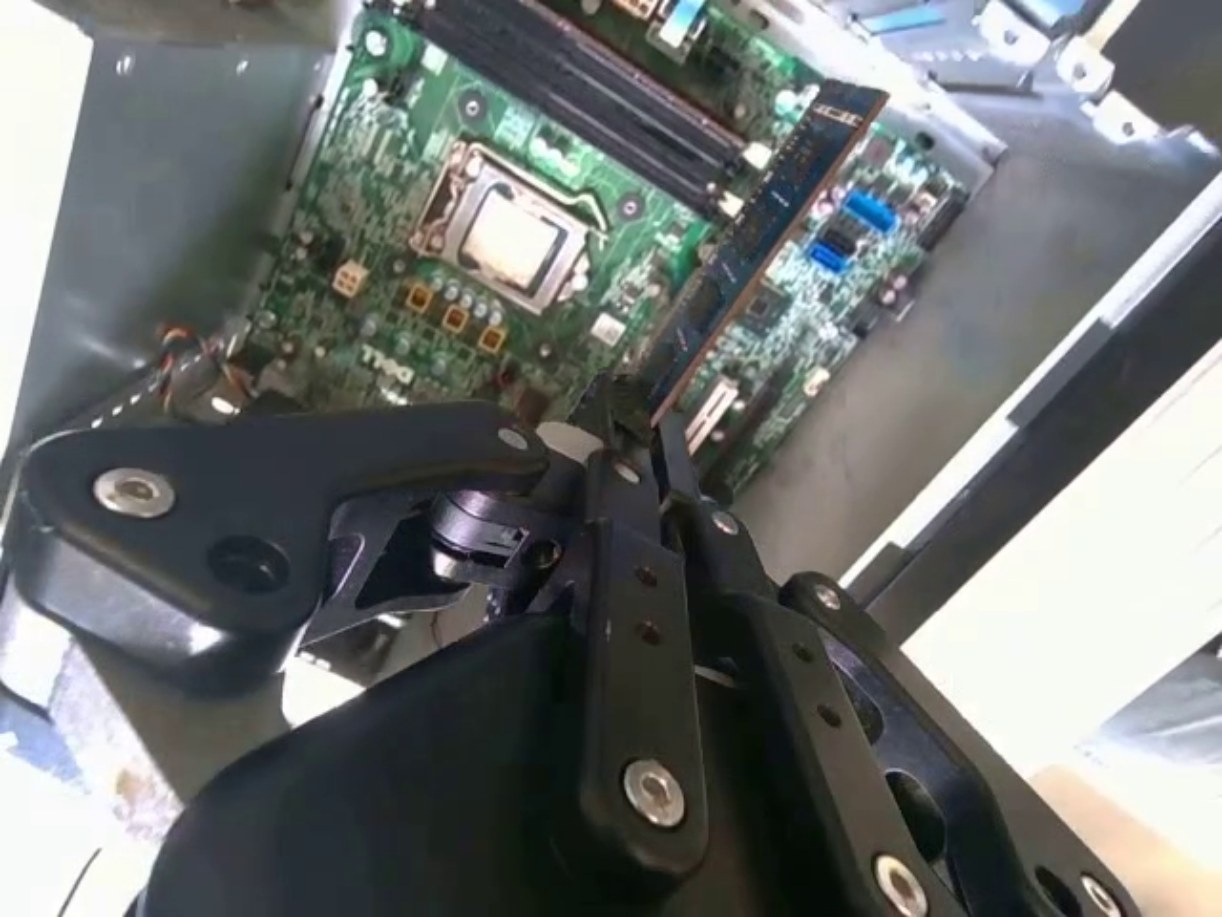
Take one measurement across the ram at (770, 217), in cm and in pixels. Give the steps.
Real size ≈ 7.0 cm
Opposite edges: (650, 395), (858, 87)
Size in the image = sqrt((858 - 650)^2 + (395 - 87)^2) = 372 px
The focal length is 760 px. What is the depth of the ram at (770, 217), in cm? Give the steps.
Depth = focal length * real size / size in the image = 760 * 7.0 / 372 = 14.3 cm
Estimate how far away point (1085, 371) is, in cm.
18.7
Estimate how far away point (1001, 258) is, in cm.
27.8
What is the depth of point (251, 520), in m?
0.073
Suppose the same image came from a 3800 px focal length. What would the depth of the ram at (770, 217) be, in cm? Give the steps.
Depth = focal length * real size / size in the image = 3800 * 7.0 / 372 = 71.5 cm
